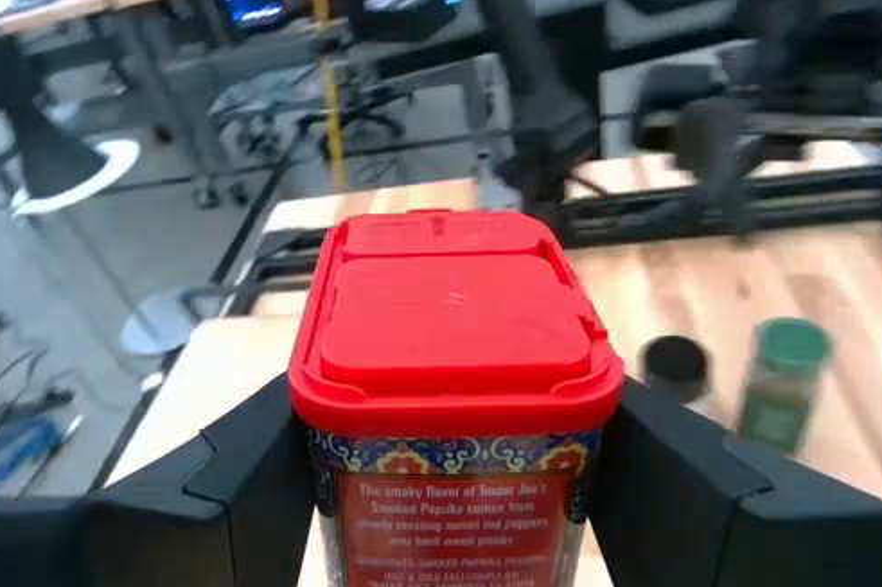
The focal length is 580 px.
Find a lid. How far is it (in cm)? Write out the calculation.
Location: (453, 347)
Endpoints: (301, 326), (599, 321)
Apparent span = √((599 - 301)² + (326 - 321)²) = 298 px
Real span ≈ 4.3 cm
Distance = focal length · real span / apparent span = 580 · 4.3 / 298 = 8.4 cm
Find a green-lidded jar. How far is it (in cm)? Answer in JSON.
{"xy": [793, 343], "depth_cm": 38.2}
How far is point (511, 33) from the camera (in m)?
0.55
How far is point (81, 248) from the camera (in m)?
2.91
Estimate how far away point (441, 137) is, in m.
2.74
